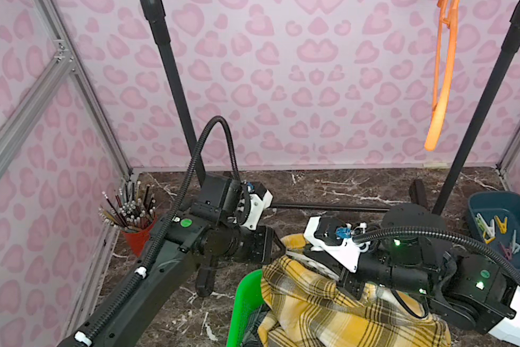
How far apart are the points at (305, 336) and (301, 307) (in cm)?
6.2
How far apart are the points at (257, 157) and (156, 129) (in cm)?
31.0
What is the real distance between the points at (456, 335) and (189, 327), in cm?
61.2
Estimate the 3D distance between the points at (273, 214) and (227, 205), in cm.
51.2
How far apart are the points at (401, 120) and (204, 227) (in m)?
0.791
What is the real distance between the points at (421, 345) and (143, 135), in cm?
95.6
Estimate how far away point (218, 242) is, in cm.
59.1
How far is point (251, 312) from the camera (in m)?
0.860
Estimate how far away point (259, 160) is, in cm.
125.6
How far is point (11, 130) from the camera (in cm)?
75.9
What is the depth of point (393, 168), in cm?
125.3
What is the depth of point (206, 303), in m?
0.959
